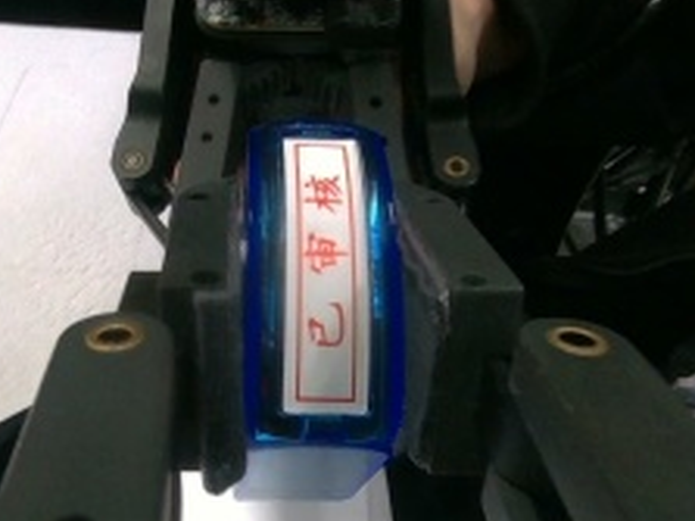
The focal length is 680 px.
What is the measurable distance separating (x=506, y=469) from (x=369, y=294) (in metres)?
0.030

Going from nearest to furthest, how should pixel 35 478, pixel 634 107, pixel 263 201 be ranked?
pixel 35 478 < pixel 263 201 < pixel 634 107

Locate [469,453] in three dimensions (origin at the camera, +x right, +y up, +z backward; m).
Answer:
(0.016, -0.027, -0.094)

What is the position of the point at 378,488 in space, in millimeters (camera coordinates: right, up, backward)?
(11, -87, -256)

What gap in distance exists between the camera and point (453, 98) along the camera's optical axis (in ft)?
0.521

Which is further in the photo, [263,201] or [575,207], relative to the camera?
[575,207]

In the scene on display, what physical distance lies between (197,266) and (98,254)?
0.832 ft

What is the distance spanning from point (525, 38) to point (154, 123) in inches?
7.19

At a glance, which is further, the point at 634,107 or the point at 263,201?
the point at 634,107

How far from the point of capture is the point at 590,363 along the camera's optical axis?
0.255ft

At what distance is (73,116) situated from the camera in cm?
39.7

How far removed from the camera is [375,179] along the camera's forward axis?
0.109 m

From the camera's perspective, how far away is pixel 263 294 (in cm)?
9.8

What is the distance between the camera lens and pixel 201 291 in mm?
82

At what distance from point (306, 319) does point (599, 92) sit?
0.316 m

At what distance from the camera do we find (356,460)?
0.102 metres

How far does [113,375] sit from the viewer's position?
6.9cm

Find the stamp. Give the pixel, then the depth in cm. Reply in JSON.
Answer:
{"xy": [325, 397], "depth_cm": 9.6}
